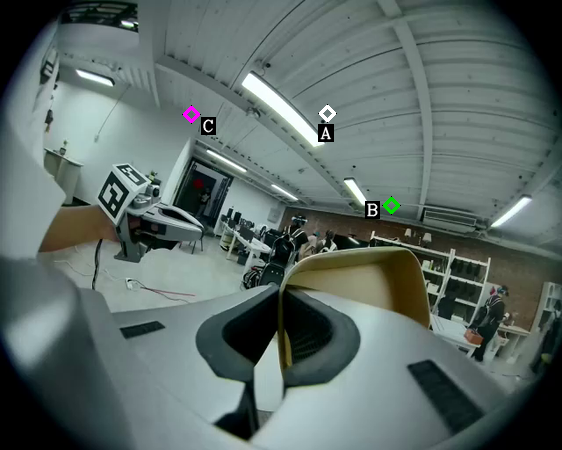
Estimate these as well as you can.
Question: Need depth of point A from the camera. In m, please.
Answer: About 1.50 m from the camera.

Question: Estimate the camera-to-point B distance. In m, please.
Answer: Close to 3.19 m.

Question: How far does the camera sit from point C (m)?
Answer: It's 2.21 m away.

